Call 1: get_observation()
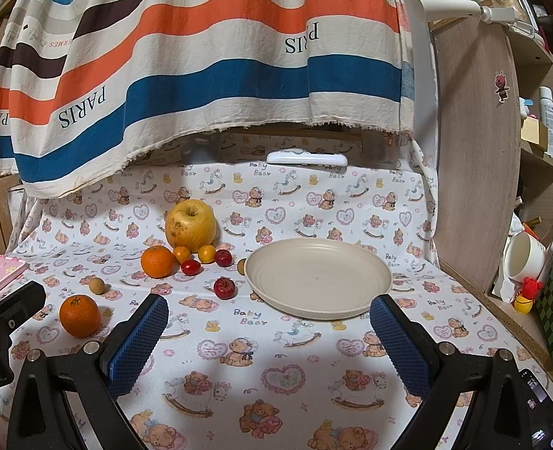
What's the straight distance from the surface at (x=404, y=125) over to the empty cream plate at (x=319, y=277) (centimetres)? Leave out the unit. 28.0
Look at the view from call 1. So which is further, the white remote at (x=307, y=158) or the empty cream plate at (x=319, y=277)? white remote
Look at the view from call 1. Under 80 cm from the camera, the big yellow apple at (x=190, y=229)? Yes.
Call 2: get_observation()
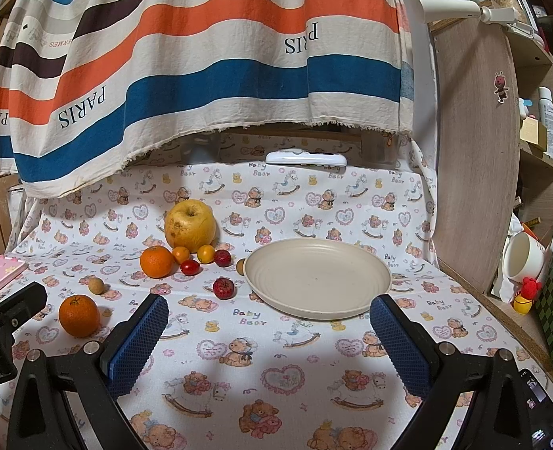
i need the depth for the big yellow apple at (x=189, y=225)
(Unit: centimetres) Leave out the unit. 36.1
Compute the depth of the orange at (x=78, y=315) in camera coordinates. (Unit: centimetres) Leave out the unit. 17.1
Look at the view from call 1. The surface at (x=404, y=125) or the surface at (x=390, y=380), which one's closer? surface at (x=390, y=380)
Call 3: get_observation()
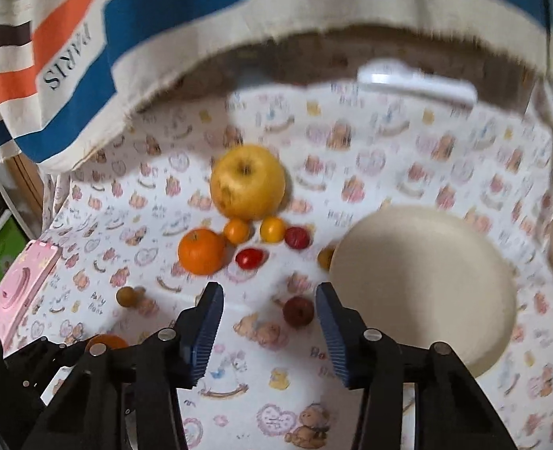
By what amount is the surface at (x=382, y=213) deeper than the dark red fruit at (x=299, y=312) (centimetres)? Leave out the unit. 5.8
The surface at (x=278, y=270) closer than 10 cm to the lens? No.
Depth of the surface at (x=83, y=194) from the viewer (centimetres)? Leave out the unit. 38.9
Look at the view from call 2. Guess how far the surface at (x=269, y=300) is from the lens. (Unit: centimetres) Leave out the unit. 25.4
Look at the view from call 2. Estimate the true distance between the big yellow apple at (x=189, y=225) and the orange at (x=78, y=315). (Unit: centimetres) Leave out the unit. 22.0
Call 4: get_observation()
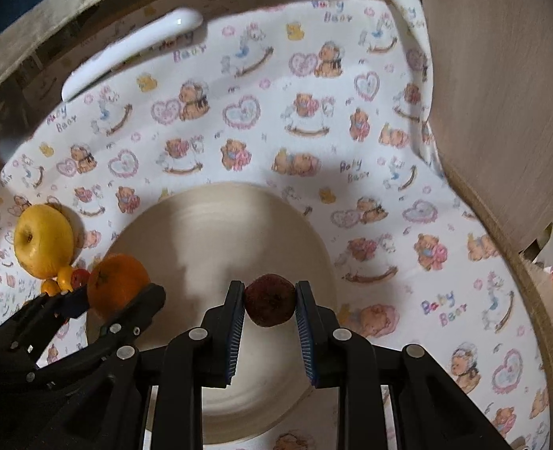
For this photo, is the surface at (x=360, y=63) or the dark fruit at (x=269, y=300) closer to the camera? dark fruit at (x=269, y=300)
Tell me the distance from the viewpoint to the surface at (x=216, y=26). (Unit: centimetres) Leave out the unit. 13.9
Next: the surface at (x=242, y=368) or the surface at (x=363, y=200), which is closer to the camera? surface at (x=242, y=368)
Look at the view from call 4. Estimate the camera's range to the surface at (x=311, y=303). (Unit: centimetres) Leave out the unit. 10.0
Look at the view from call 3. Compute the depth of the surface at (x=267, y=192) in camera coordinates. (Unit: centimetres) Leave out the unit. 25.7
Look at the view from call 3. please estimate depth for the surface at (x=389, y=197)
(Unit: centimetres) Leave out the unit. 29.0
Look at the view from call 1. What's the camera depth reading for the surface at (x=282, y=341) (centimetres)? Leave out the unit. 22.0
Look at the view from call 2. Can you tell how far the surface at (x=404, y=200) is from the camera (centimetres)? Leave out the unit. 44.5
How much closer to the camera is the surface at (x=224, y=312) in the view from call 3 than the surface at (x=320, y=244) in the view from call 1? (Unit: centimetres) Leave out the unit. 18.8
